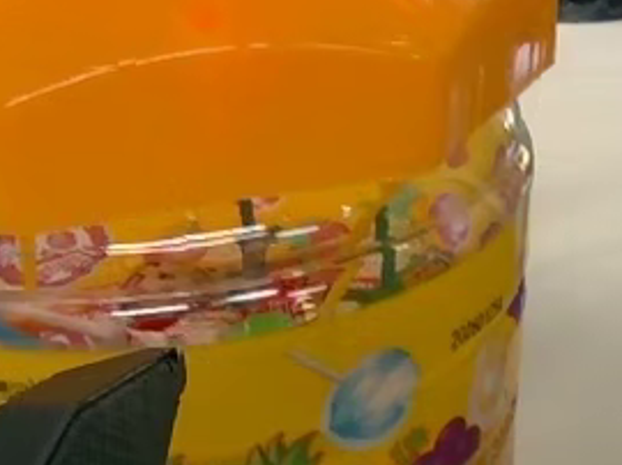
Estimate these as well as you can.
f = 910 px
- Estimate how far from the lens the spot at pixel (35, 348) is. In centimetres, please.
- I'd say 12.2 cm.
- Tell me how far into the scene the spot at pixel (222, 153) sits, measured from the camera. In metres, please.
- 0.106 m.
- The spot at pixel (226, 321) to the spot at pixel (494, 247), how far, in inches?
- Somewhere around 1.7 in.
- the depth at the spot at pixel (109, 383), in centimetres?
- 8.5 cm or so.
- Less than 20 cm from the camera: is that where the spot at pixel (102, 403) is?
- Yes
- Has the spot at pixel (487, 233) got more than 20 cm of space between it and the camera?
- No
